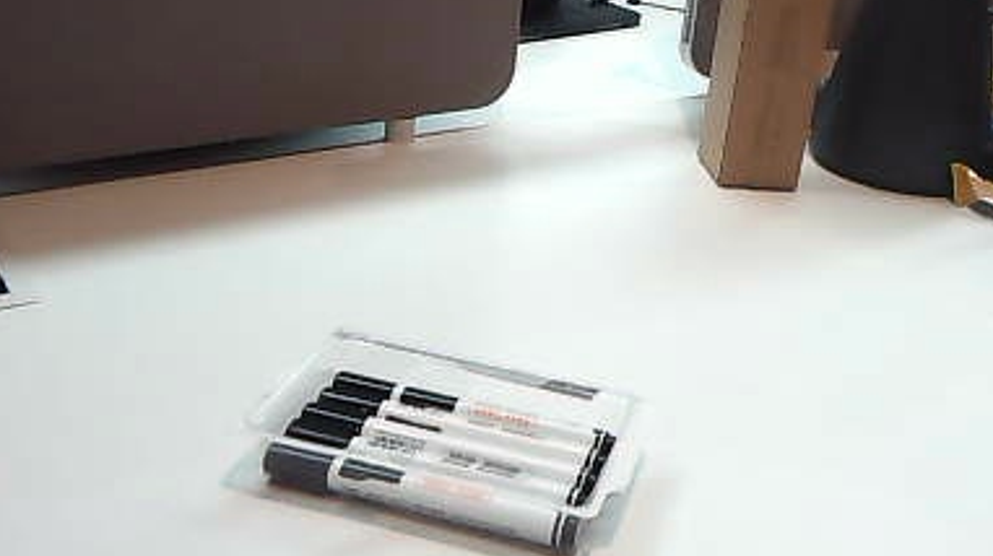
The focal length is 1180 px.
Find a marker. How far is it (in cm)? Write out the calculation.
Position in the image: (323, 471)
Edges: (267, 454), (578, 529)
Size in the image = √((578 − 267)² + (529 − 454)²) = 320 px
Real size ≈ 14.3 cm
Depth = focal length × real size ÷ size in the image = 1180 × 14.3 ÷ 320 = 52.7 cm
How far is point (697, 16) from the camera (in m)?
1.094
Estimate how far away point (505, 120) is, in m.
1.022
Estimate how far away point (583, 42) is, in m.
1.293
